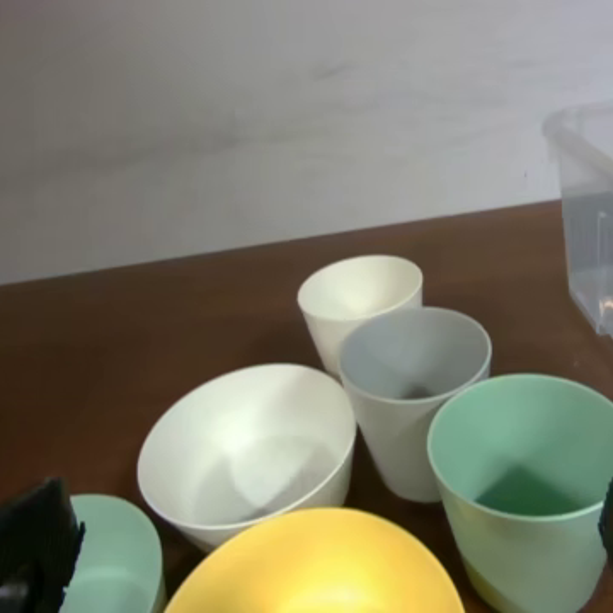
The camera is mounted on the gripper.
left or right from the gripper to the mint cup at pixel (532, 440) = right
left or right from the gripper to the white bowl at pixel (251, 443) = left
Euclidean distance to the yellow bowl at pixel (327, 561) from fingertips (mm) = 168
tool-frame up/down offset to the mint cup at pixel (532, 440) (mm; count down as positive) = 95
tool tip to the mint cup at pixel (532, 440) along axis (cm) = 13
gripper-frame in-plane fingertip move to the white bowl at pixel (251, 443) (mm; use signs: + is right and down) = (-61, 163)
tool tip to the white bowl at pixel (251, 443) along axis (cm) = 21
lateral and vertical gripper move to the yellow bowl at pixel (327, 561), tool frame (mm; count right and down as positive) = (-8, 136)
